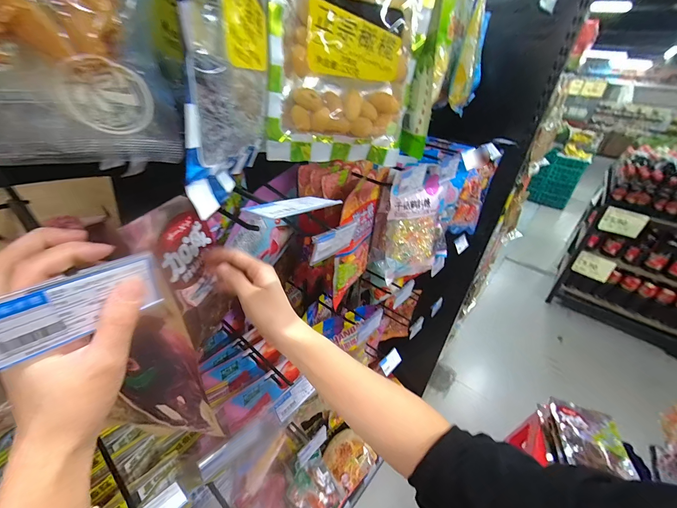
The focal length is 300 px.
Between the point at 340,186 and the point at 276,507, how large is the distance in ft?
3.43

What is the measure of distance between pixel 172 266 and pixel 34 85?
0.21 meters

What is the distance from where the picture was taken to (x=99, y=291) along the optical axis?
172 millimetres

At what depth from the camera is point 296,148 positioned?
1.149 ft

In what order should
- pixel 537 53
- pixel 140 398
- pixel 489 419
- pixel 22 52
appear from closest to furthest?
pixel 22 52 < pixel 140 398 < pixel 537 53 < pixel 489 419

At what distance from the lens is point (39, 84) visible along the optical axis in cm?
15.4

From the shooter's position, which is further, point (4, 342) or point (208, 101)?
point (208, 101)

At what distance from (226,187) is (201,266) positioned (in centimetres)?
17.4

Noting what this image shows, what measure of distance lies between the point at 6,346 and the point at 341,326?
21.41 inches

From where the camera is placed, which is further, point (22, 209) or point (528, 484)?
point (22, 209)

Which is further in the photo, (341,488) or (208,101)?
(341,488)

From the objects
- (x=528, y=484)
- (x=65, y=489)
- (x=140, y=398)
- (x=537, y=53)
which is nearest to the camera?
(x=65, y=489)

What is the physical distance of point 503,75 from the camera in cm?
90.4

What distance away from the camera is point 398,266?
0.65m

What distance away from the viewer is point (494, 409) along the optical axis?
1.82m

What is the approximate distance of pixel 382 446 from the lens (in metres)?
0.32

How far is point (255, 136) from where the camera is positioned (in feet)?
0.95

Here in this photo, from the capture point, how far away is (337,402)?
326 millimetres

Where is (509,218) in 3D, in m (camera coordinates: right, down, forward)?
(0.634, -0.133, 1.102)

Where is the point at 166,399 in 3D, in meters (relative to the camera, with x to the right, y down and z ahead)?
(-0.172, 0.145, 0.297)

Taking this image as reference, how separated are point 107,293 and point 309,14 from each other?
29.6 cm

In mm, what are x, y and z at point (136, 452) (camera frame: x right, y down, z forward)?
(-269, 265, 396)

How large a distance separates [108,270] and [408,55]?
357 millimetres
